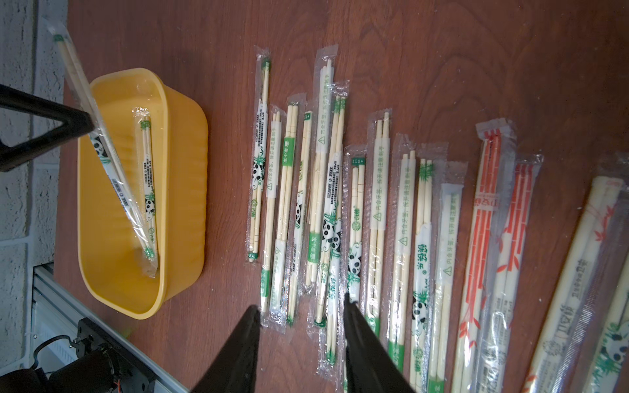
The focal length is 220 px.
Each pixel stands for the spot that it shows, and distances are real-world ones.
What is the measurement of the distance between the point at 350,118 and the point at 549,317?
193mm

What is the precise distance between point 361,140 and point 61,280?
618 millimetres

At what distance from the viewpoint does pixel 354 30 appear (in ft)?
0.64

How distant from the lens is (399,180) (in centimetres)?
18.3

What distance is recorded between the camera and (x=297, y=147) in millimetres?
218

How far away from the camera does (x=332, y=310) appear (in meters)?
0.21

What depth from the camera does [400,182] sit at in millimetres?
182

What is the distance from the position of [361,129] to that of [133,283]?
0.33 m

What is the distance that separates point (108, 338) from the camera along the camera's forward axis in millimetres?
363

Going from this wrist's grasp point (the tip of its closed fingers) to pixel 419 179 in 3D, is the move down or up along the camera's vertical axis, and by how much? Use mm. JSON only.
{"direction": "up", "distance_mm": 62}

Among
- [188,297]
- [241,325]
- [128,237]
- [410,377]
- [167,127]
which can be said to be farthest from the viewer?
[128,237]

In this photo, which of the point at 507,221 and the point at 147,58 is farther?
the point at 147,58

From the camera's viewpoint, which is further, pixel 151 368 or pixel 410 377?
pixel 151 368

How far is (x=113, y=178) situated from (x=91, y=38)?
1.026ft

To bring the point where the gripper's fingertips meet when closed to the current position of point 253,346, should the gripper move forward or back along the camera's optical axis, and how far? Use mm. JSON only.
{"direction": "back", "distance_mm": 24}

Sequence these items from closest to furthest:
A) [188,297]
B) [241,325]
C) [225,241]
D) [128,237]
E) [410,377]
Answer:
[241,325], [410,377], [225,241], [188,297], [128,237]

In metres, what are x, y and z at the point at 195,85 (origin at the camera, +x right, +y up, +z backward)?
(-0.135, 0.124, -0.270)

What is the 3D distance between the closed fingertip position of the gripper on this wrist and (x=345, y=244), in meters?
0.11

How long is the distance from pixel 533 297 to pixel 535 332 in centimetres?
2.2

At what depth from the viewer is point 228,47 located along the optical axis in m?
0.25

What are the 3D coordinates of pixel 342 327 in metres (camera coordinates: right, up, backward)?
(0.034, -0.115, -0.205)

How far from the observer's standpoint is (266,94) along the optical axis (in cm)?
23.1

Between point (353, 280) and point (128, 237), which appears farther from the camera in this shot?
point (128, 237)

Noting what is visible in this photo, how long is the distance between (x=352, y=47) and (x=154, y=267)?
1.132 feet

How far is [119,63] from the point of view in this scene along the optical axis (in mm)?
329

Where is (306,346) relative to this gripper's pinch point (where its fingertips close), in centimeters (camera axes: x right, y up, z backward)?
(-0.1, -9.1, -12.6)

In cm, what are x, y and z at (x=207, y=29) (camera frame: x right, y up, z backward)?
(-11.6, 18.2, -26.1)
